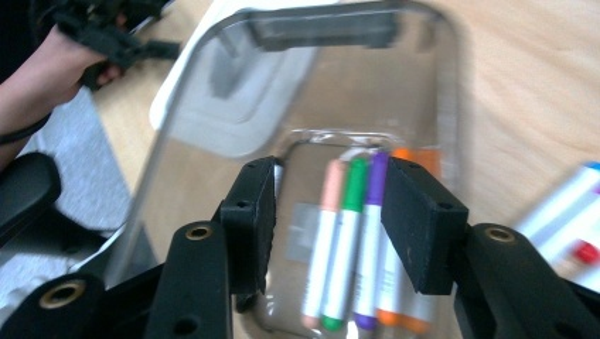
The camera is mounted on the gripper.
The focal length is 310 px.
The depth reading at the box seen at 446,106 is 0.144 m.
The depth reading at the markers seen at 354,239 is 0.240 m.
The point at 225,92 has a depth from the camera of 0.344 m.
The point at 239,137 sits 0.318 m from the camera.
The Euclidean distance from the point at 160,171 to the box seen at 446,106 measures 0.158 m.
